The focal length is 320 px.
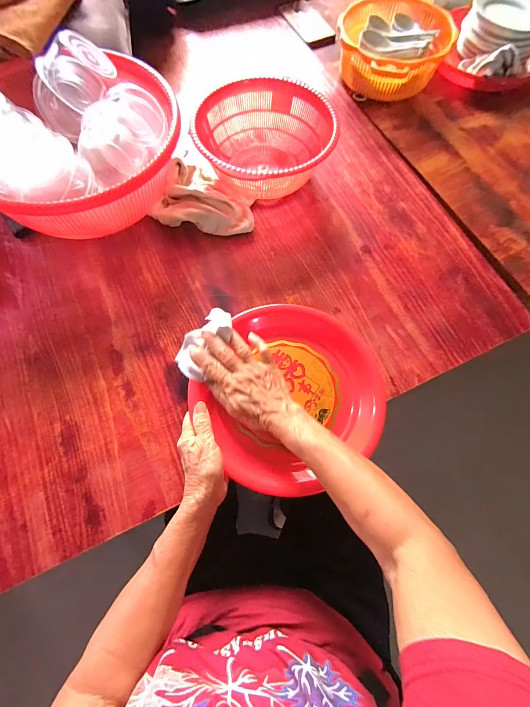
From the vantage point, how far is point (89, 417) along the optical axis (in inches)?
17.75

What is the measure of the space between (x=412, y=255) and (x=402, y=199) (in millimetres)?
117

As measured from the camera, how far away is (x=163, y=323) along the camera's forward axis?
1.648 feet

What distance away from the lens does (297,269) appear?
53.9 cm

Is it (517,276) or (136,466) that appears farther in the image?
(517,276)

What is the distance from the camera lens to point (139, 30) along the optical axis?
29.89 inches

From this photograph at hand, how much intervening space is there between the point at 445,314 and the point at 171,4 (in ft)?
3.050

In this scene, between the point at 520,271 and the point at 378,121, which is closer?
the point at 520,271

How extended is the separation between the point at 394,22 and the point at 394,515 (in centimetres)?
91.3

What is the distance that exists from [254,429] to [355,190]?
18.42 inches

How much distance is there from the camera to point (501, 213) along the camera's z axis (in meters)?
0.575

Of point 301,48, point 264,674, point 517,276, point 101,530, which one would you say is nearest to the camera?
point 264,674

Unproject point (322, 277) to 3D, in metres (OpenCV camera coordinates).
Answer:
(0.092, -0.124, 0.533)

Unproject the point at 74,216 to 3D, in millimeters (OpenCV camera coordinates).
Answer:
(-300, -215, 501)

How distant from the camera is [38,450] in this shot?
0.435 m

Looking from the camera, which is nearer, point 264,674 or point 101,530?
point 264,674

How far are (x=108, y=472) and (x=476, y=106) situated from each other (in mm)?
951

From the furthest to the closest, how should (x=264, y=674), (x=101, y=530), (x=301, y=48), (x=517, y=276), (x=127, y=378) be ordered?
(x=301, y=48)
(x=517, y=276)
(x=127, y=378)
(x=101, y=530)
(x=264, y=674)

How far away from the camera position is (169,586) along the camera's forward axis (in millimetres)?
311

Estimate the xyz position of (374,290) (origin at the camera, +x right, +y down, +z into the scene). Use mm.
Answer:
(175, -100, 526)

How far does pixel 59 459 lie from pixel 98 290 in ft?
0.879

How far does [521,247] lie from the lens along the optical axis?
0.548m

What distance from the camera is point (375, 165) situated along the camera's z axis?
614 mm
